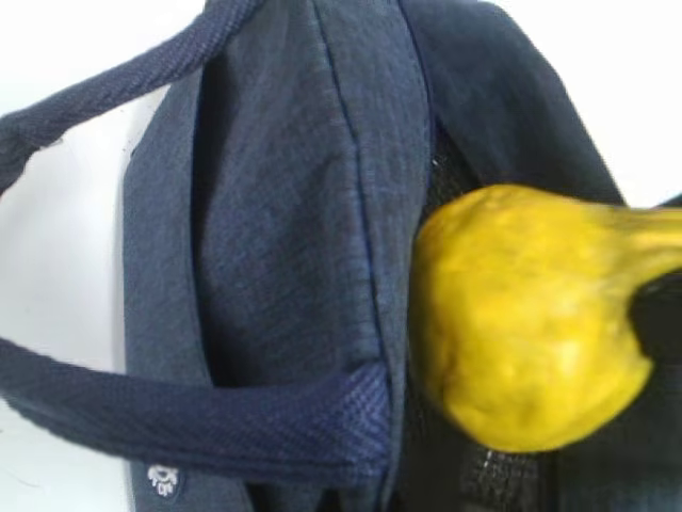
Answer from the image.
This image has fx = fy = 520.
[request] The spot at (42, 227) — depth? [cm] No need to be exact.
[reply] The spot at (42, 227) sits about 27 centimeters away.
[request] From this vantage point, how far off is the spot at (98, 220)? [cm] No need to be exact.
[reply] Approximately 27 centimeters.
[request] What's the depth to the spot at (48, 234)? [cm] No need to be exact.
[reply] It's about 27 centimeters away.
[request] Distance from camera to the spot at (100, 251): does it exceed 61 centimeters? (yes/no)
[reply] no
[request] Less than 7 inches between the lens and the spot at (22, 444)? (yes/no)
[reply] no
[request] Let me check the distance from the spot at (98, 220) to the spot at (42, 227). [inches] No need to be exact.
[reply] Approximately 1 inch.
